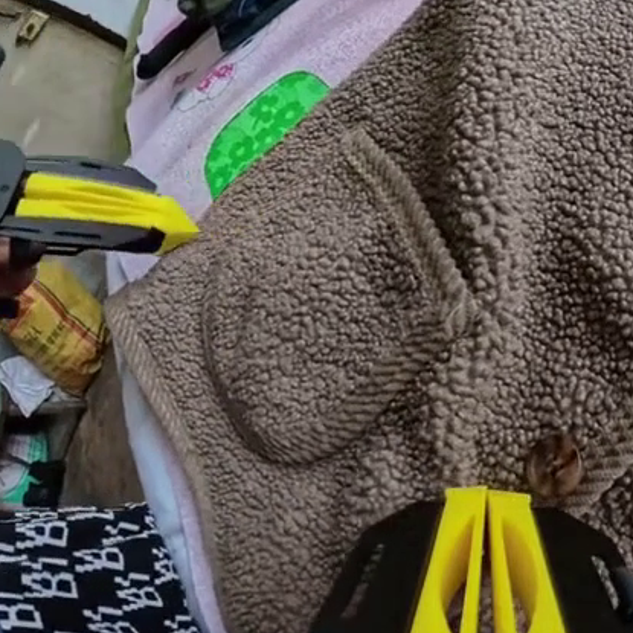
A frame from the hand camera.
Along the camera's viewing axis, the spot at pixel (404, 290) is 7.7 in out.
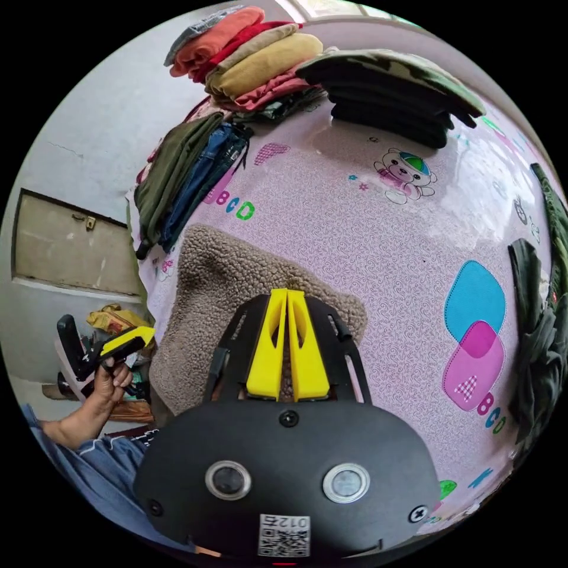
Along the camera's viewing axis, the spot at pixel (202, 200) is 14.8 in out.
